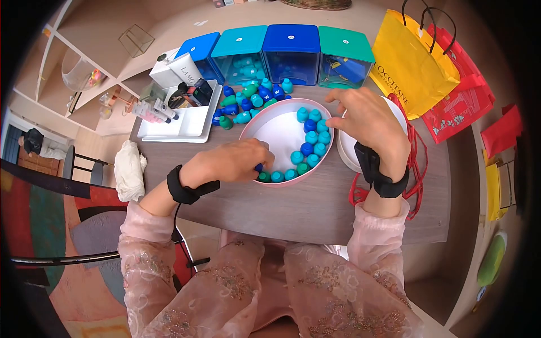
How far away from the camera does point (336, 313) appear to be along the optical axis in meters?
0.17

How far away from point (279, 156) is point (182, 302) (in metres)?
0.32

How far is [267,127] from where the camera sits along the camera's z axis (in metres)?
0.38

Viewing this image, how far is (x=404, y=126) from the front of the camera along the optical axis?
295mm

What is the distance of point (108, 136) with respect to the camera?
1283 mm

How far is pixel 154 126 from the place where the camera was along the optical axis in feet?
1.48

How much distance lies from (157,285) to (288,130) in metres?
0.38

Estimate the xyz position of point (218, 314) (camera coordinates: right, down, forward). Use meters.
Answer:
(-0.058, 0.178, 0.164)

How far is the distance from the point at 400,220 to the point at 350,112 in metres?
0.17

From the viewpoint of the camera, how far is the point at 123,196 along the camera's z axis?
37.2 centimetres

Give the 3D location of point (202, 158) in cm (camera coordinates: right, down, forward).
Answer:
(-8.3, -2.5, 22.6)

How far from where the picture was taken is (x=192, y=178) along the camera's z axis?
225mm

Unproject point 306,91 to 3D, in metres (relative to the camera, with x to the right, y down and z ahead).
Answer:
(0.109, -0.214, 0.391)

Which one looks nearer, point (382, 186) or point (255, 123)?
point (382, 186)

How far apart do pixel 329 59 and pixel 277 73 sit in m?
0.14

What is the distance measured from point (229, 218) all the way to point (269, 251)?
173mm

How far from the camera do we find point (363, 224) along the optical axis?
23.4 centimetres

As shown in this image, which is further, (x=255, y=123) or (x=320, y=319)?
(x=255, y=123)

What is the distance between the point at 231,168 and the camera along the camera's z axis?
0.770 feet

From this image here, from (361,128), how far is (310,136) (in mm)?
160
